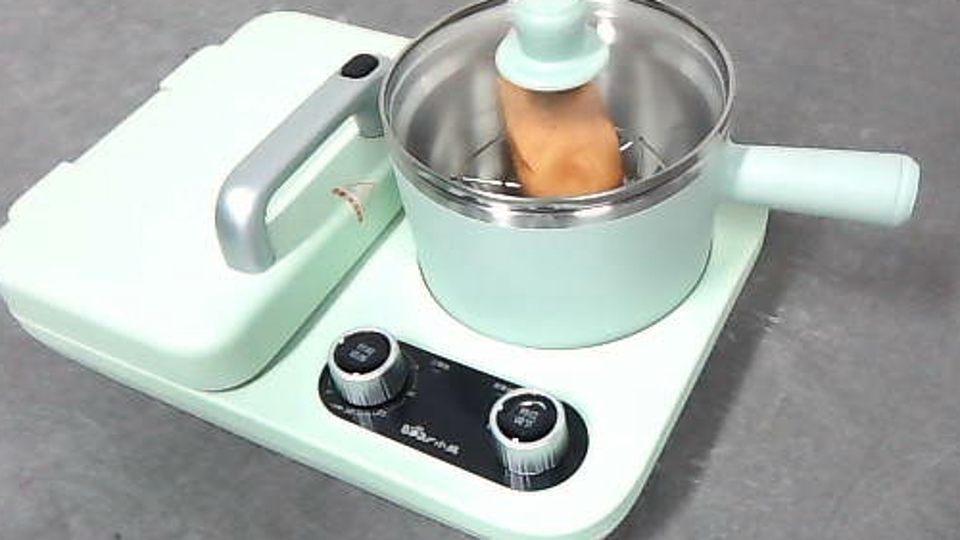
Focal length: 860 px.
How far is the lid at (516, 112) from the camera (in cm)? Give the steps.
Physical span ≈ 15.5 cm
Edge pixels: (390, 142), (729, 63)
Span in pixels = √((729 − 390)² + (142 − 63)²) = 348 px
Distance = focal length × physical span / span in pixels = 860 × 15.5 / 348 = 38.3 cm
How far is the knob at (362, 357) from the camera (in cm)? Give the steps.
Physical span ≈ 3.6 cm
Edge pixels: (352, 333), (383, 403)
Span in pixels = √((383 − 352)² + (403 − 333)²) = 77 px
Distance = focal length × physical span / span in pixels = 860 × 3.6 / 77 = 40.2 cm
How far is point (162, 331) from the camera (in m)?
0.396
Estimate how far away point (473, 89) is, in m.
0.431
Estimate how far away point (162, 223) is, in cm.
43.6
